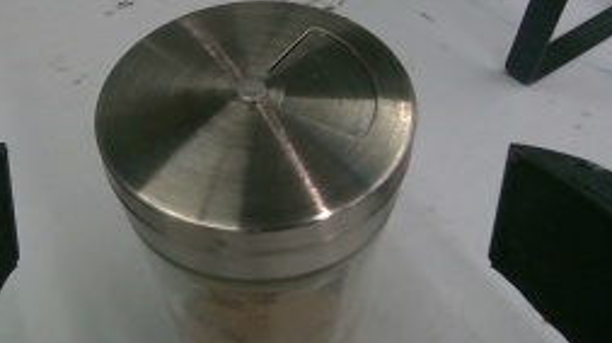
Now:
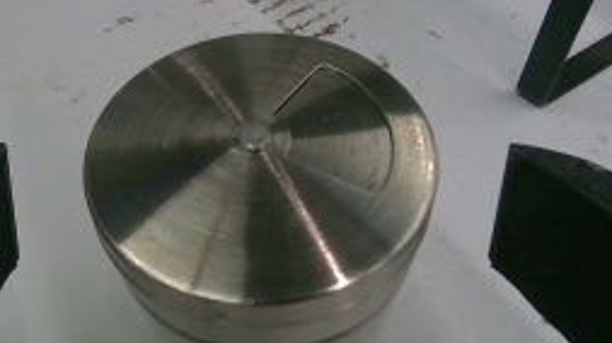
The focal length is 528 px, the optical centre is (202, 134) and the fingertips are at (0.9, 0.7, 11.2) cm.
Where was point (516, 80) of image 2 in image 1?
[504, 60]
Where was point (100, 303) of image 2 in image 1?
[103, 271]
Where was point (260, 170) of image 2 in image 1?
[256, 119]
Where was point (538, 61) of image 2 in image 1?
[524, 41]
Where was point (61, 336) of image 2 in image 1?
[68, 302]
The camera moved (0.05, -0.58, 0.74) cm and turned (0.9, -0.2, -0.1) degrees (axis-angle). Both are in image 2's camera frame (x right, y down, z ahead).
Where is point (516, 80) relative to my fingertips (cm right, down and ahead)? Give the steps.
Same point in image 1: (504, 60)
Lens distortion: small, but the point shifts too little to triangulate reliably
Estimated depth ≈ 21.1 cm
Right of the camera ≈ 12.7 cm
Down from the camera ≈ -2.2 cm
Offset = (right, down, depth) - fingertips = (12.7, -2.2, 21.1) - (0.9, 0.7, 11.2) = (11.8, -2.9, 9.9) cm
Between the fingers? no
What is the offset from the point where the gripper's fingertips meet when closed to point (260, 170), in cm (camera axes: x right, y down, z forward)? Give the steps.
Same point in image 1: (256, 119)
Lens distortion: small
With the camera's turn undone = (256, 119) rotated by (-0.9, 0.2, 0.1) degrees = (258, 127)
Parallax in y = 127 - 170 = -43 px
Pixels from centre = 127 - 134 = -7 px
Depth = (focal length * move down - pixels from centre * move ahead) / parallax = (528 * (-0.58) - (-7) * 0.74) / (-43) = (-306.24 - (-5.18)) / (-43) = -301.06 / (-43) = 7.0 cm
Right of the camera = (x - centre x) * depth / focal length = (260 - 202) * 7.0 / 528 = 0.8 cm
Down from the camera = (y - centre y) * depth / focal length = (170 - 134) * 7.0 / 528 = 0.5 cm
Offset = (right, down, depth) - fingertips = (0.8, 0.5, 7.0) - (0.9, 0.7, 11.2) = (-0.1, -0.2, -4.2) cm
Between the fingers? maybe
